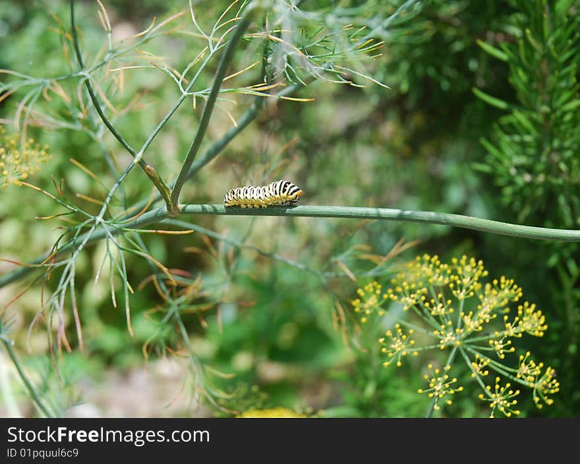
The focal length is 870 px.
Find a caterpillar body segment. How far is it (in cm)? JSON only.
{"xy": [263, 195], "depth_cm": 37.3}
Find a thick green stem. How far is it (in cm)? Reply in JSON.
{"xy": [210, 106], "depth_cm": 31.5}
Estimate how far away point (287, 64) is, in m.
0.384
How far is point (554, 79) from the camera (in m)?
0.501
